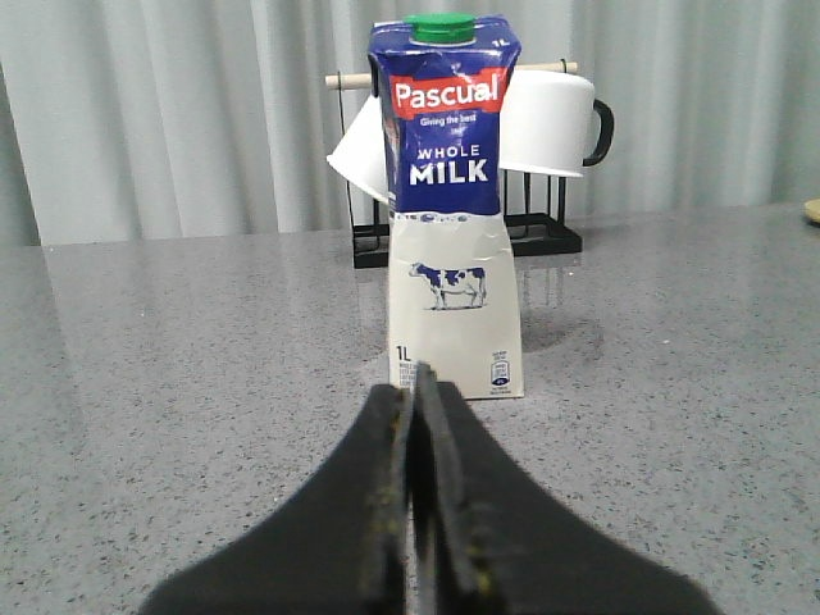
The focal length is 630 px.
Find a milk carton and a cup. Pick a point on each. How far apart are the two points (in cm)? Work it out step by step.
Milk carton: at (442, 67), depth ≈ 29.3 cm
Cup: at (547, 108), depth ≈ 54.9 cm
Gap in the image plane ≈ 11.6 cm
Depth gap = 54.9 - 29.3 = 25.6 cm
Straight-line distance = sqrt(gap in the image plane^2 + depth gap^2) = sqrt(11.6^2 + 25.6^2) = 28.1 cm
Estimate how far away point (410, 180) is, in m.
0.30
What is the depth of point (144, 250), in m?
0.73
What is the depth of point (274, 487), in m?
0.28
